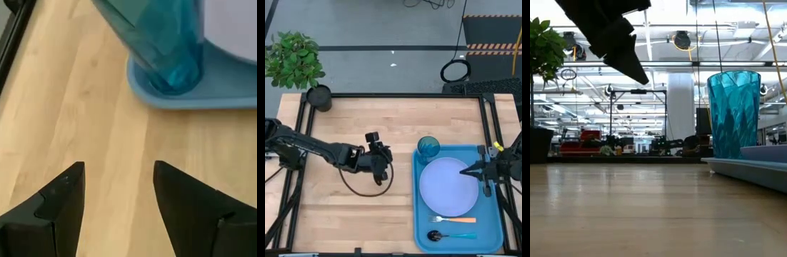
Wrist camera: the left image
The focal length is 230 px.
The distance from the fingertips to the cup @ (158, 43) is 4.9 in.
